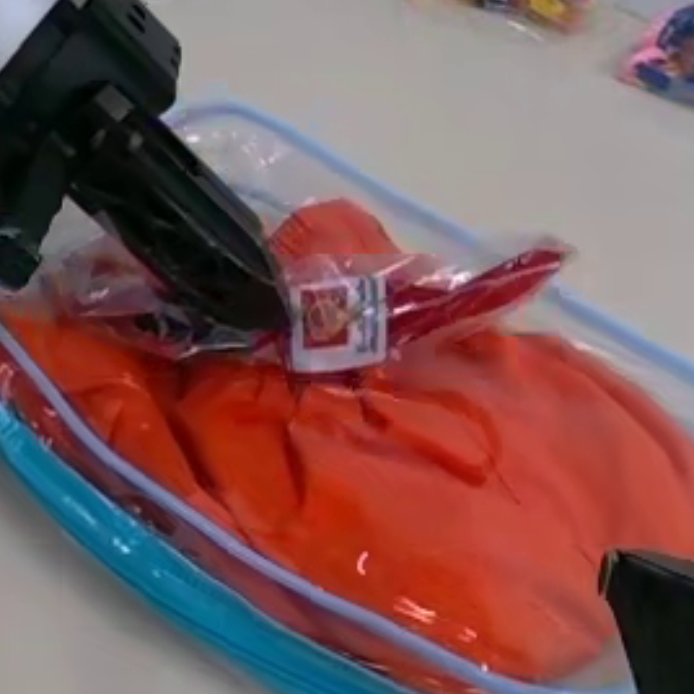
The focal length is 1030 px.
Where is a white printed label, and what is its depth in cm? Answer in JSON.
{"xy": [340, 314], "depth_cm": 28.7}
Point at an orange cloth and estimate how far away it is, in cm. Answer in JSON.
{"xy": [454, 482], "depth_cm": 27.1}
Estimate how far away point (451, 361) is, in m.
0.309
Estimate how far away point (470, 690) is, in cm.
22.0
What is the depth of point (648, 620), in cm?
9.3
